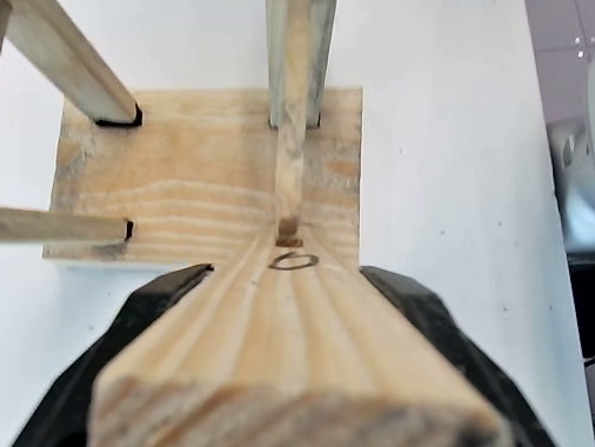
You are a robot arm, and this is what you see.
* **viewer distance to the spot at (462, 306):** 26 centimetres
* **viewer distance to the spot at (489, 134):** 28 centimetres
* **viewer distance to the spot at (499, 157):** 28 centimetres
* **viewer distance to the spot at (533, 252):** 27 centimetres
